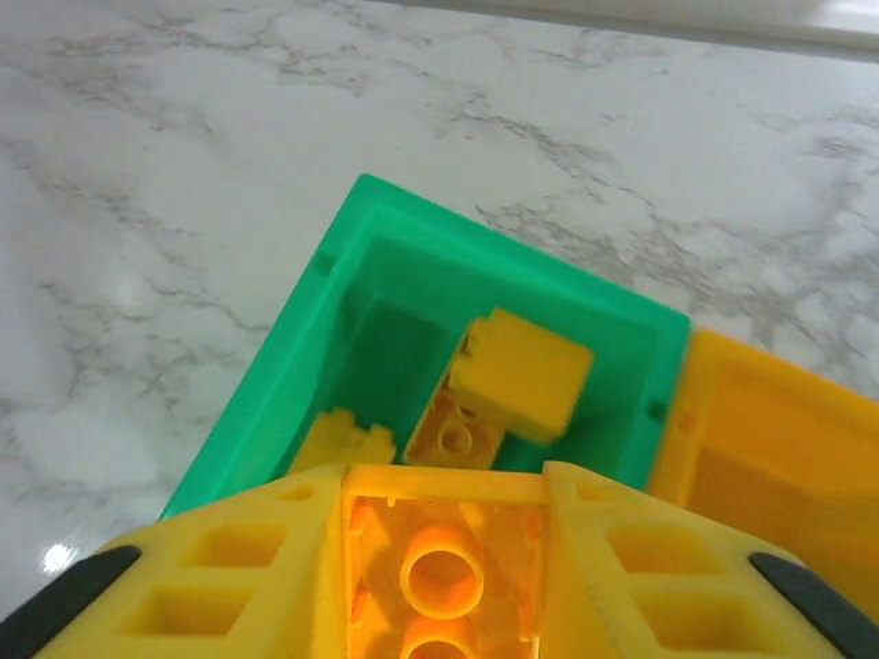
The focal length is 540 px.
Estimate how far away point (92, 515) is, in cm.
20.7
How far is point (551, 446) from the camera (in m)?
0.222
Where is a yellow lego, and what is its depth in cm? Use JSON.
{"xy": [334, 440], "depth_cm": 19.3}
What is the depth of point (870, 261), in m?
0.286
